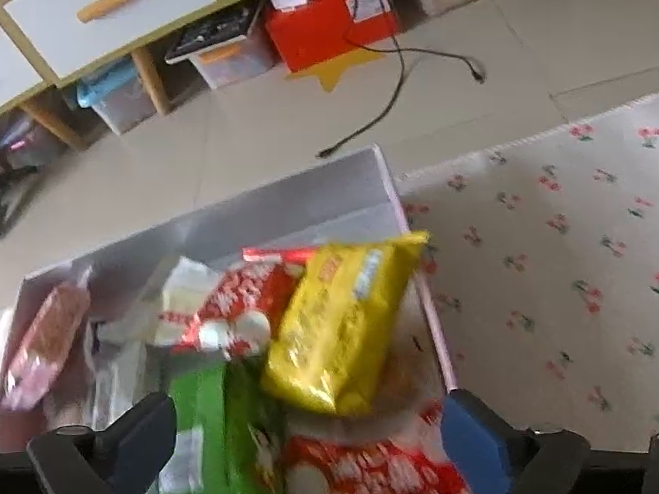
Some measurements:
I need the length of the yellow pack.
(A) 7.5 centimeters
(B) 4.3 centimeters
A
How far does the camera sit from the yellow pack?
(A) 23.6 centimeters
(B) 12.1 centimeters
A
